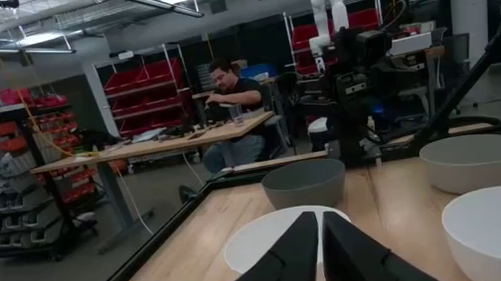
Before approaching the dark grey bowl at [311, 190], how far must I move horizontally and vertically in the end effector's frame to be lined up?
Right by 0.6 in, down by 6.0 in.
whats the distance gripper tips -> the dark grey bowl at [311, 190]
Around 16.6 in.
